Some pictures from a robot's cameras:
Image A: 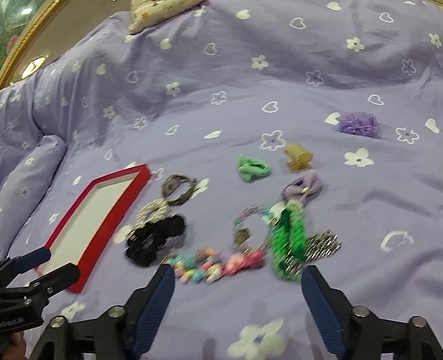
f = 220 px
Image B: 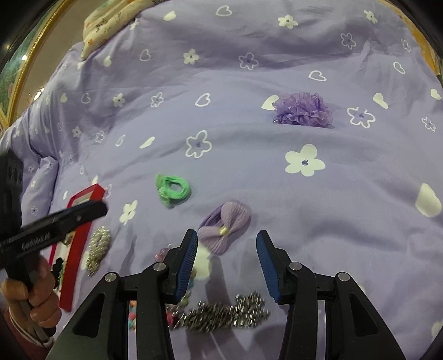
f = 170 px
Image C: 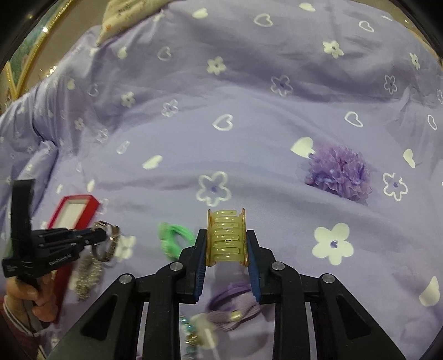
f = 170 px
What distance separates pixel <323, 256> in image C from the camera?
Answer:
Its depth is about 5.0 inches.
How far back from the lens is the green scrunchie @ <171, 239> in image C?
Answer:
It's 6.6 inches away.
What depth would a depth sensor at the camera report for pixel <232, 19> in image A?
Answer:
19.1 inches from the camera.
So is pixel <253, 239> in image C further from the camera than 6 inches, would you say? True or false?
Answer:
False
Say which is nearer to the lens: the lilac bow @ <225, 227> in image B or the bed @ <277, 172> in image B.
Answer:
I'd say the lilac bow.
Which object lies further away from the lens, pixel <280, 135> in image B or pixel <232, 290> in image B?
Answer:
My answer is pixel <280, 135> in image B.
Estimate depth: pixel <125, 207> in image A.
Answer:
14.8 inches or so.
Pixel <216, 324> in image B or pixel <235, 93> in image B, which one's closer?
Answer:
Looks like pixel <216, 324> in image B.
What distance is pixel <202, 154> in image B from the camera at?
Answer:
That's 8.9 inches.
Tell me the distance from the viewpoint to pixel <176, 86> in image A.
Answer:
About 22.9 inches.
